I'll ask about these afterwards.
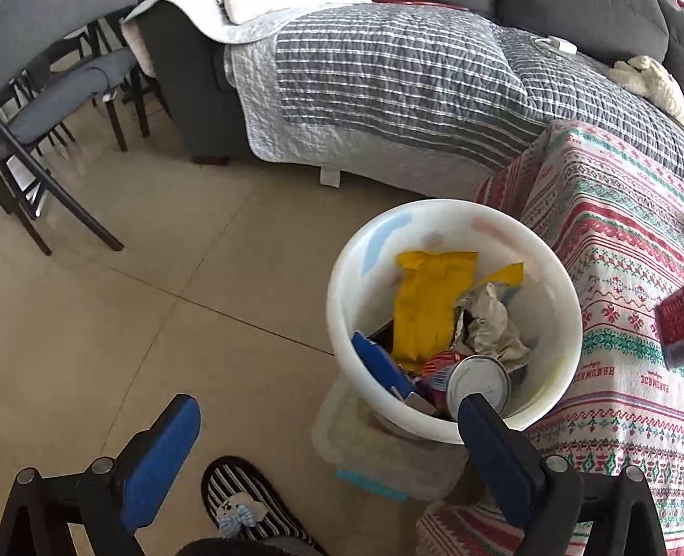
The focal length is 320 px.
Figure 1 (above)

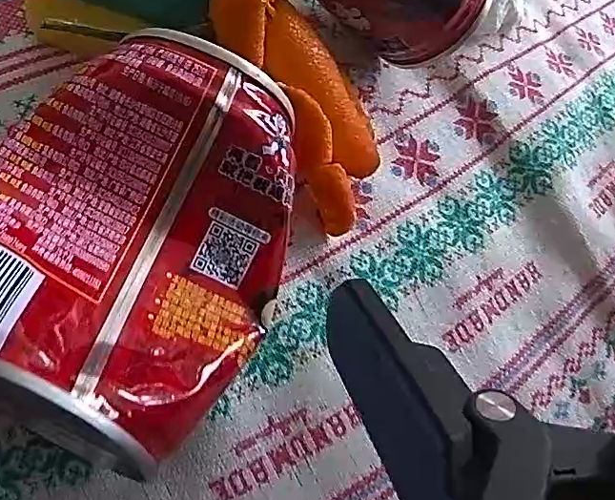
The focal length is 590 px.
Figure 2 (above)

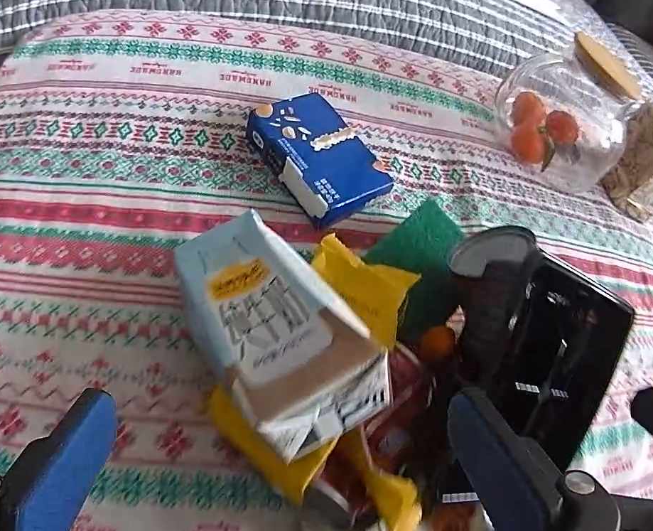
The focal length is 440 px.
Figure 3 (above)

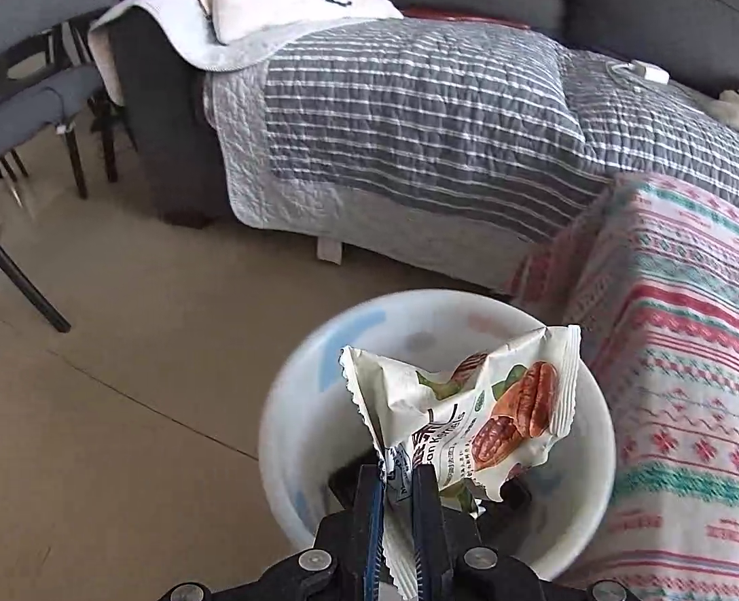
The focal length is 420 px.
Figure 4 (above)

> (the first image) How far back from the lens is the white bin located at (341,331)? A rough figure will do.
0.19 metres
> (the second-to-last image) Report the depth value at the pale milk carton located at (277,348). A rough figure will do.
0.15 metres
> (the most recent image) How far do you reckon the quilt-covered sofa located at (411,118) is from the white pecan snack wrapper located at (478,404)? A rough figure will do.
0.45 metres
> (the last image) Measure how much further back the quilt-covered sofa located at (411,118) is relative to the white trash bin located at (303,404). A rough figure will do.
0.25 metres
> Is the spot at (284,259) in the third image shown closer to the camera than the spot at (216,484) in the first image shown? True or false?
True
